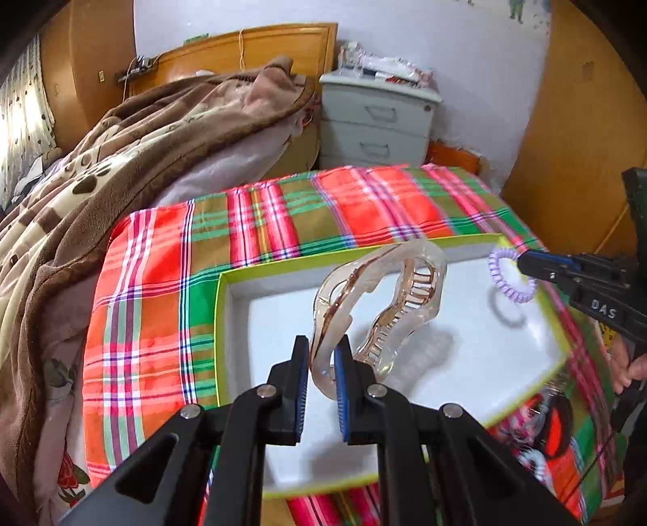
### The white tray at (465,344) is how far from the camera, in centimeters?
17.5 cm

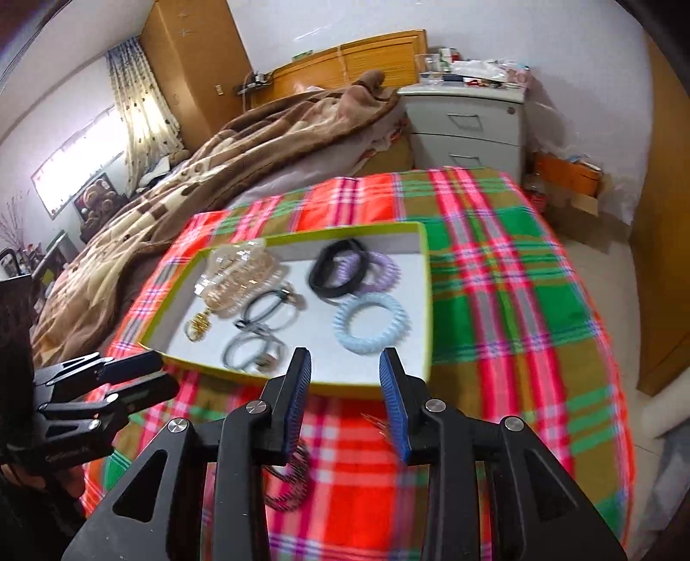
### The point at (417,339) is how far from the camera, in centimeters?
18.7 cm

